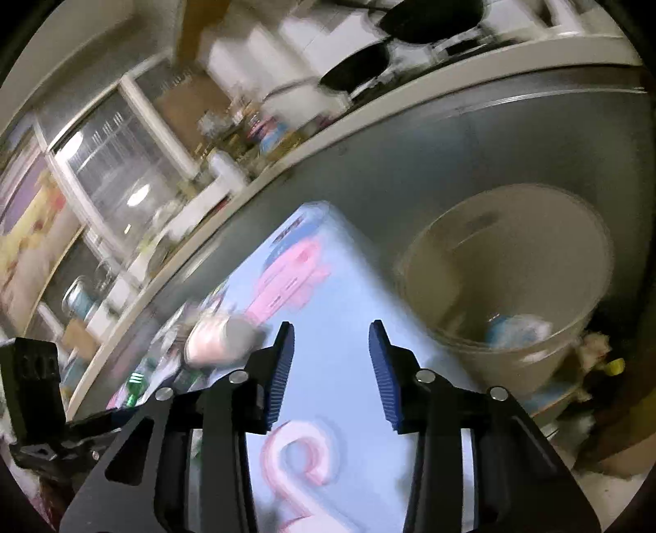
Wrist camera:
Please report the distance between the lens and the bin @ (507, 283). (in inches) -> 10 in.
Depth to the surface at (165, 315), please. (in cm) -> The surface at (165, 315) sits about 80 cm away.
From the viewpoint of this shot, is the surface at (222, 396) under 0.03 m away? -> no
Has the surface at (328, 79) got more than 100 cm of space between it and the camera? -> no
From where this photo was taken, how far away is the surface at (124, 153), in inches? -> I'd estimate 45 in.
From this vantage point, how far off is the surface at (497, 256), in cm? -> About 27 cm from the camera.
